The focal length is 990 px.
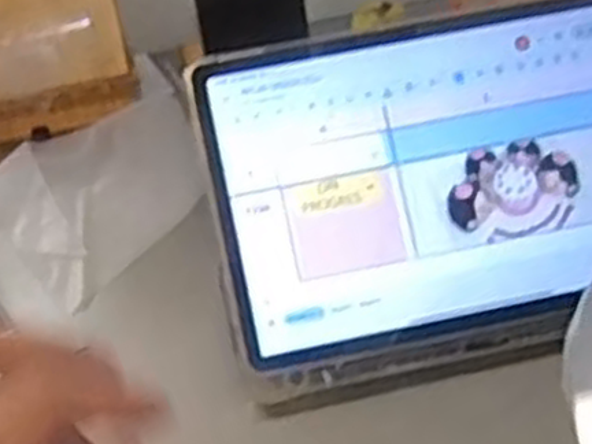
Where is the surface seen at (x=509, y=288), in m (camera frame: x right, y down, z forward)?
(0.111, 0.034, 0.522)

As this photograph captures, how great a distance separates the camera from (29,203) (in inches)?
25.18

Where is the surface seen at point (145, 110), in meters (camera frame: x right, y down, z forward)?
(-0.104, -0.077, 0.678)

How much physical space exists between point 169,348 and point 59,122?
0.725 ft

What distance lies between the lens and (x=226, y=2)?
25.95 inches

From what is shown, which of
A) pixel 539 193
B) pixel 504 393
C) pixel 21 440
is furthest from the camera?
pixel 539 193

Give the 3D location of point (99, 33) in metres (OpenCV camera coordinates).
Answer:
(-0.140, -0.134, 0.693)

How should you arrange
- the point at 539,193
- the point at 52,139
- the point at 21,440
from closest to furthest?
the point at 21,440
the point at 539,193
the point at 52,139

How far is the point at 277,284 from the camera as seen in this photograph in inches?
20.14

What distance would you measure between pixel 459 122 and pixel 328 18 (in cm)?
30.7

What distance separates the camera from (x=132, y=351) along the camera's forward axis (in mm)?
561

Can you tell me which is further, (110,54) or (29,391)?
(110,54)

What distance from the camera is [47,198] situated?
0.64m

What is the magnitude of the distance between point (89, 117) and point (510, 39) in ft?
1.03

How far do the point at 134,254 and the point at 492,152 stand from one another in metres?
0.22

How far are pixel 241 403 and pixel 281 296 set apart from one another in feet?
0.21

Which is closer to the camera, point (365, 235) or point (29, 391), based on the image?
point (29, 391)

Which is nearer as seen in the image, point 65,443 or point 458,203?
point 65,443

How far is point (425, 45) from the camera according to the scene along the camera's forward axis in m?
0.53

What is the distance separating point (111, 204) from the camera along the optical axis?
628mm

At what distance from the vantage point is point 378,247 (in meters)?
0.52

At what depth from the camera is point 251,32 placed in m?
0.67

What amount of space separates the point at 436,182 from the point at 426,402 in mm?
113
